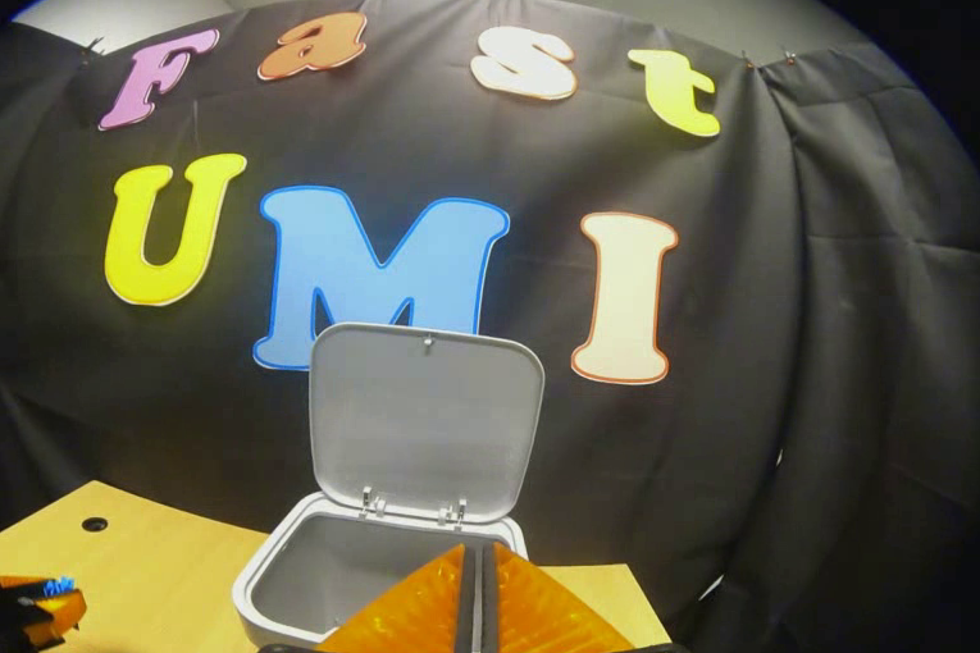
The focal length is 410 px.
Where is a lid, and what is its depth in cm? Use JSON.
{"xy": [423, 395], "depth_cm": 32.0}
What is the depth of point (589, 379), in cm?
60.7
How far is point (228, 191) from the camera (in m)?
0.470
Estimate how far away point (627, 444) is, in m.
0.643
